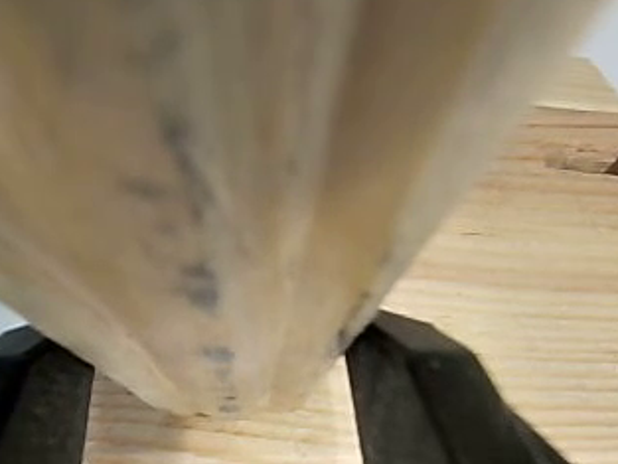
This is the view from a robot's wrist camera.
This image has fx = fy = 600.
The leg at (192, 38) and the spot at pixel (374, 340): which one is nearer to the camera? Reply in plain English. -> The leg at (192, 38) sits closer.
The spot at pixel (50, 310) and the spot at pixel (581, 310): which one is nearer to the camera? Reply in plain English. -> The spot at pixel (50, 310) sits closer.
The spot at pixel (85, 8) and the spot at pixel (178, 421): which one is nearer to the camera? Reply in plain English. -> The spot at pixel (85, 8) sits closer.
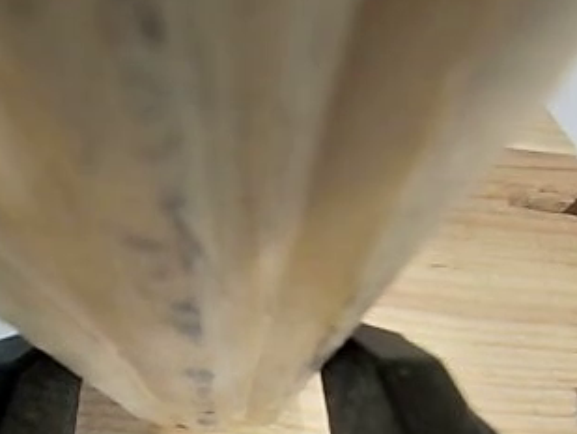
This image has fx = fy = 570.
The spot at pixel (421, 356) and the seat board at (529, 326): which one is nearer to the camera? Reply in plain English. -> The spot at pixel (421, 356) sits closer.
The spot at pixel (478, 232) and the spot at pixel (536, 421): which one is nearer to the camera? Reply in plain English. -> The spot at pixel (536, 421) sits closer.
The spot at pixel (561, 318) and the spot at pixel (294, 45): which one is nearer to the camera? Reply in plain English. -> The spot at pixel (294, 45) sits closer.
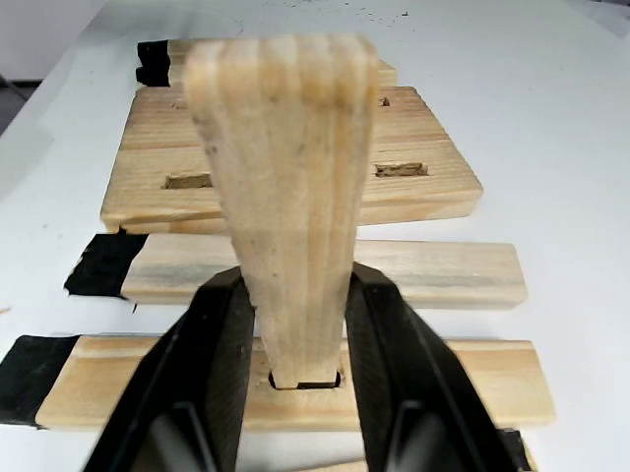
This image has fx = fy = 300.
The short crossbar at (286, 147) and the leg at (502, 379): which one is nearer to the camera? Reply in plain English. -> The short crossbar sits closer.
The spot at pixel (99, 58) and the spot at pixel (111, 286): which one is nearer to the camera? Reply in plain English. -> The spot at pixel (111, 286) sits closer.
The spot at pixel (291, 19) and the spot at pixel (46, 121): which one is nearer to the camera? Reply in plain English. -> The spot at pixel (46, 121) sits closer.
